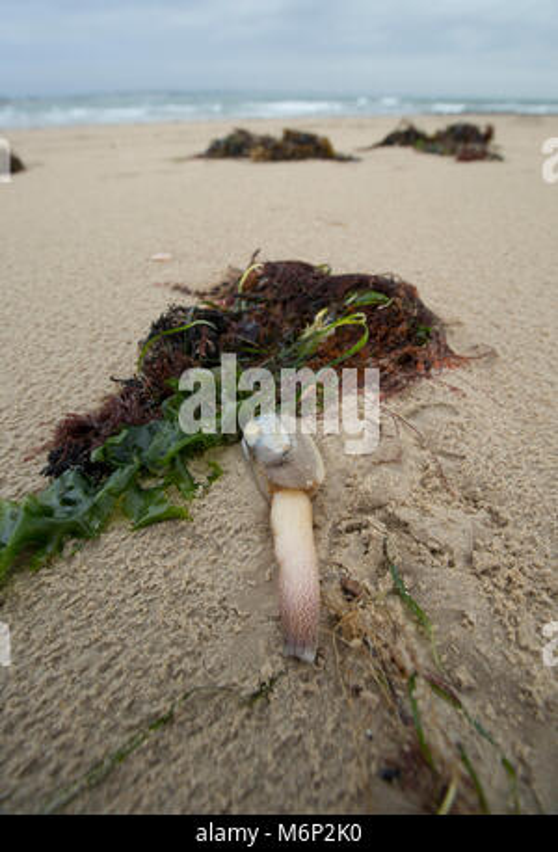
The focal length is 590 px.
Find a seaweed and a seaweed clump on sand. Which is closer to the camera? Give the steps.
Seaweed: pixel (274, 147), depth ~ 177.9 cm
Seaweed clump on sand: pixel (268, 339), depth ~ 57.3 cm
Comparison: 57.3 < 177.9
Closer to the camera: seaweed clump on sand
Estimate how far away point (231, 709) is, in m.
0.33
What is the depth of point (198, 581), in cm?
38.9
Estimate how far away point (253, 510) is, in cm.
42.9
